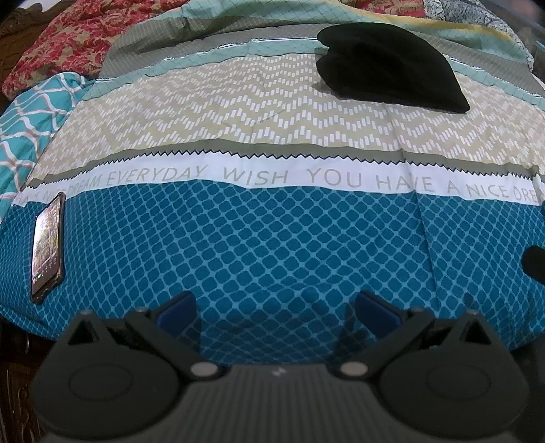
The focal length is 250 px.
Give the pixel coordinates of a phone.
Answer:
(48, 245)

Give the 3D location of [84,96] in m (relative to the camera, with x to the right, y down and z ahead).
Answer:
(-0.501, -0.356, 0.436)

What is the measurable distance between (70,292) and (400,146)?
0.38m

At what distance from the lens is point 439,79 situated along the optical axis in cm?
26.0

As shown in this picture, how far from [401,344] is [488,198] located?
236mm

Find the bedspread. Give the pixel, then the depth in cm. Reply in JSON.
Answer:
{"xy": [272, 238], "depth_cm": 20.0}

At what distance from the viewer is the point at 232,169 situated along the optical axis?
0.24 metres

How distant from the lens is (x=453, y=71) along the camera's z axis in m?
0.34

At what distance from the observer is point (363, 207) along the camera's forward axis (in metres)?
0.21

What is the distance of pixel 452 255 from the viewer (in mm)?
175

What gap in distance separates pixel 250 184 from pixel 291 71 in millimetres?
241

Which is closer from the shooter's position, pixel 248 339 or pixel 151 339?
pixel 151 339

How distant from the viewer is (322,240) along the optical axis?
0.20 metres

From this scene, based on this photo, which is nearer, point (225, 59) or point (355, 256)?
point (355, 256)

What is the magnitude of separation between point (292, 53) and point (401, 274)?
16.41 inches

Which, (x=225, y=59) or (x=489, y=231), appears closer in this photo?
(x=489, y=231)

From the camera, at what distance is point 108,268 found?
19.2cm

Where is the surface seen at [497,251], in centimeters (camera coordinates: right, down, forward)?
(20.0, 1.5, 16.9)

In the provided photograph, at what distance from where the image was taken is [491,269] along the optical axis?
162mm

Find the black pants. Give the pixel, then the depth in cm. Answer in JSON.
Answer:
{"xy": [392, 65], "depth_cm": 26.9}
